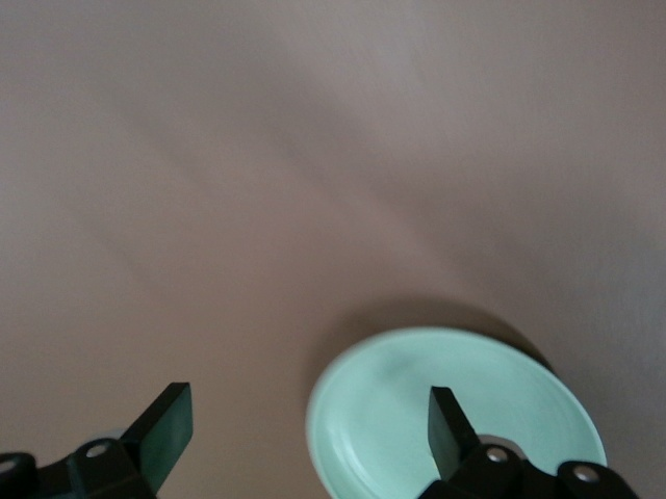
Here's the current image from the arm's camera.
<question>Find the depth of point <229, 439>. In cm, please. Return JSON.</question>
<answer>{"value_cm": 38.0}</answer>
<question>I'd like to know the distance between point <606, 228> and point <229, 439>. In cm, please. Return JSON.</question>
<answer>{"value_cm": 35.4}</answer>
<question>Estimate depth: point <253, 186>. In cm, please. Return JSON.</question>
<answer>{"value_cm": 30.2}</answer>
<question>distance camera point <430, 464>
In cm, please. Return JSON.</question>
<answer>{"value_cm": 31.4}</answer>
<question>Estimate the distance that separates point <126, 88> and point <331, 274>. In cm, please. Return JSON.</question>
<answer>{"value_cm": 21.6}</answer>
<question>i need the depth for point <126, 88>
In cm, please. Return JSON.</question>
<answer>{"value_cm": 31.2}</answer>
